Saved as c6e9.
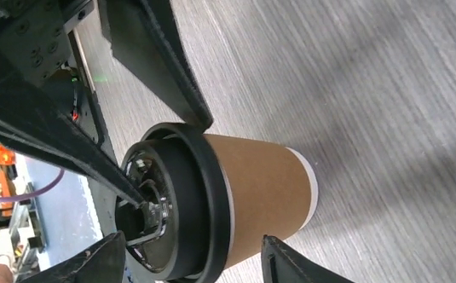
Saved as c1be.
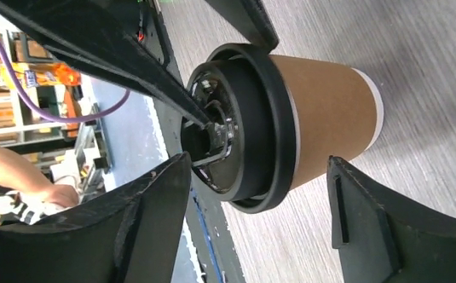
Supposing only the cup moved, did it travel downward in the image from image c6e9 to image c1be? no
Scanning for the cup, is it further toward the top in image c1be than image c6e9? yes
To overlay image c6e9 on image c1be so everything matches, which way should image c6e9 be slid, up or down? up
